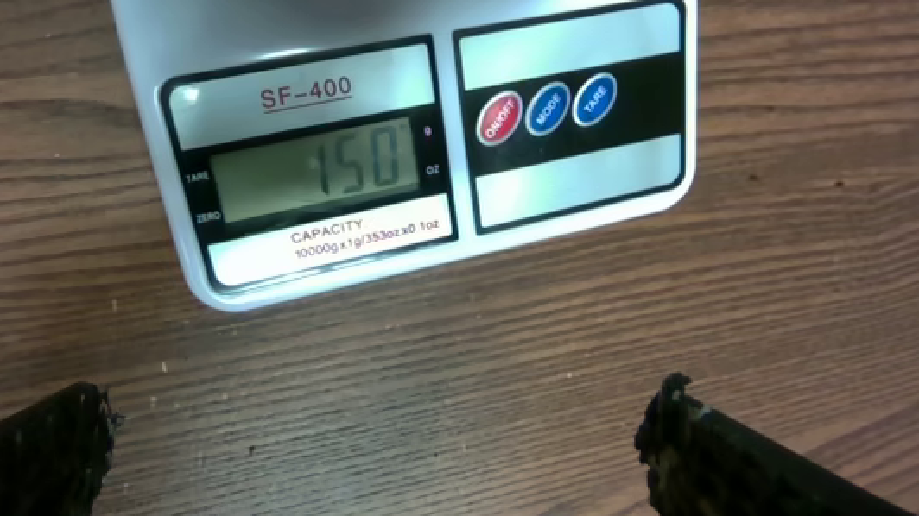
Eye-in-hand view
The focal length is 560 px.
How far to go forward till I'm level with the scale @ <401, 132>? Approximately 2.8 in.
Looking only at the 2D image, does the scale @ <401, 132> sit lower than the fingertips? No.
